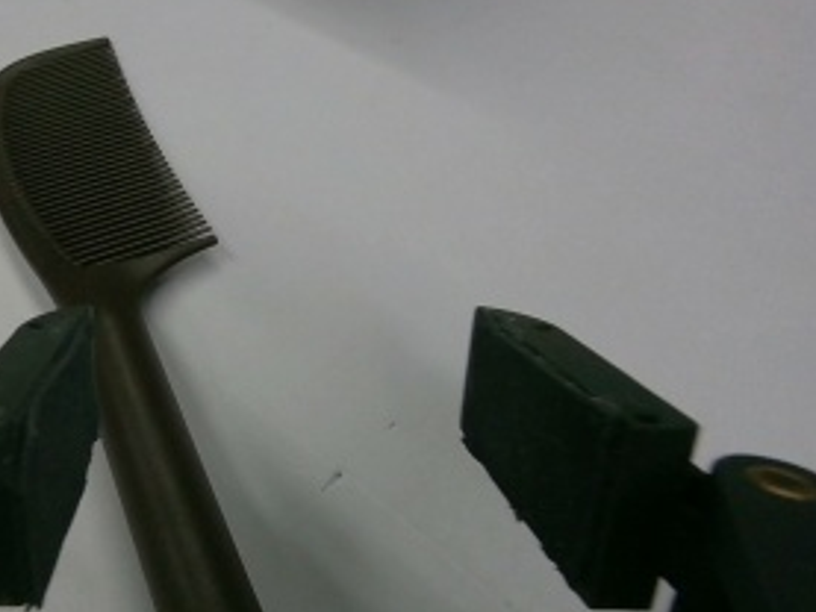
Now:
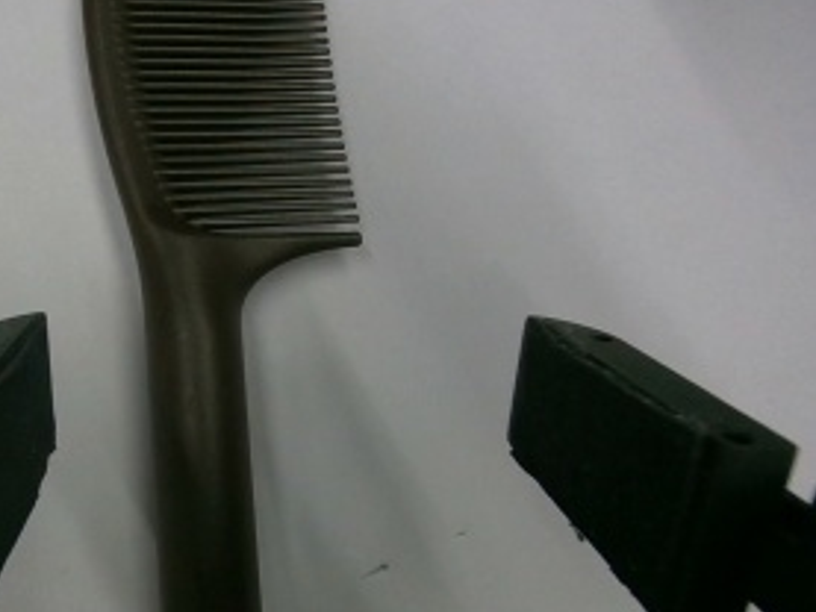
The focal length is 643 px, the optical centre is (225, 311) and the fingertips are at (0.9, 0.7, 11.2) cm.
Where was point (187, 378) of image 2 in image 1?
[106, 370]
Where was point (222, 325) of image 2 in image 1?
[127, 323]
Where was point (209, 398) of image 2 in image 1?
[129, 381]
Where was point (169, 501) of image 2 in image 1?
[120, 469]
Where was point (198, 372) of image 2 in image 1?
[114, 363]
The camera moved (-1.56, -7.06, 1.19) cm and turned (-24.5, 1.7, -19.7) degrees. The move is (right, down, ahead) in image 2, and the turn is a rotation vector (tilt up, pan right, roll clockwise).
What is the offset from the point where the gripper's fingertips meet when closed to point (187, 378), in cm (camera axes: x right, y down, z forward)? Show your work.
Same point in image 1: (106, 370)
Lens distortion: small
With the camera's turn undone = (106, 370) rotated by (24.5, -1.7, 19.7) degrees = (113, 39)
Disparity in y = 39 - 378 = -339 px
Pixels from centre = 39 - 311 = -272 px
Depth = (focal length * move down - pixels from centre * move ahead) / disparity = (643 * (-7.06) - (-272) * 1.19) / (-339) = (-4539.58 - (-323.68)) / (-339) = -4215.9 / (-339) = 12.4 cm
Right of the camera = (x - centre x) * depth / focal length = (187 - 225) * 12.4 / 643 = -0.7 cm
Down from the camera = (y - centre y) * depth / focal length = (378 - 311) * 12.4 / 643 = 1.3 cm
From the fingertips = (right, down, depth) - fingertips = (-0.7, 1.3, 12.4) - (0.9, 0.7, 11.2) = (-1.6, 0.6, 1.2) cm
Would closing now pinch that exact spot? maybe
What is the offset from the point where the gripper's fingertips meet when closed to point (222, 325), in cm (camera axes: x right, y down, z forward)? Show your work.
Same point in image 1: (127, 323)
Lens distortion: small
With the camera's turn undone = (127, 323) rotated by (24.5, -1.7, 19.7) degrees = (149, -5)
Disparity in y = -5 - 325 = -330 px
Pixels from centre = -5 - 311 = -316 px
Depth = (focal length * move down - pixels from centre * move ahead) / disparity = (643 * (-7.06) - (-316) * 1.19) / (-330) = (-4539.58 - (-376.04)) / (-330) = -4163.54 / (-330) = 12.6 cm
Right of the camera = (x - centre x) * depth / focal length = (222 - 225) * 12.6 / 643 = -0.1 cm
Down from the camera = (y - centre y) * depth / focal length = (325 - 311) * 12.6 / 643 = 0.3 cm
From the fingertips = (right, down, depth) - fingertips = (-0.1, 0.3, 12.6) - (0.9, 0.7, 11.2) = (-1.0, -0.4, 1.4) cm
Would closing now pinch that exact spot? maybe
